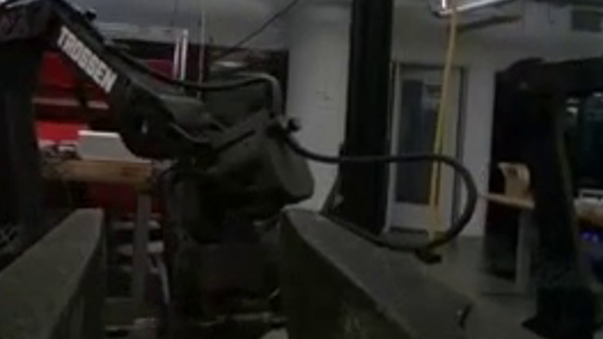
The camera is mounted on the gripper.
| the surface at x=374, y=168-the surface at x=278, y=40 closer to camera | the surface at x=374, y=168 |
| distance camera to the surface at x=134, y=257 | 286 cm |
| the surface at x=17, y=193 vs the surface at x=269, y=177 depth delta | 14 cm |
